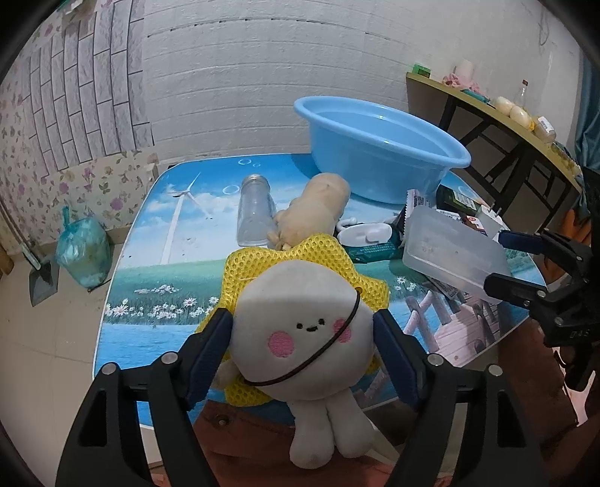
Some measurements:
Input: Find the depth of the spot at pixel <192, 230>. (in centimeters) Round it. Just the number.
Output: 22
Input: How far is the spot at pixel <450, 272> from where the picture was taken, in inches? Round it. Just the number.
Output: 6
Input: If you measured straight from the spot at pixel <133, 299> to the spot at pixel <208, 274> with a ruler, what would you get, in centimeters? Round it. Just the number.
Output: 7
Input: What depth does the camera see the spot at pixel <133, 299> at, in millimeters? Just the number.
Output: 156
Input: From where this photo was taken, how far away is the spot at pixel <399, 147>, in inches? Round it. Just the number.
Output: 7
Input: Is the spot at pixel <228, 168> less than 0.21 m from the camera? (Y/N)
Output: N.
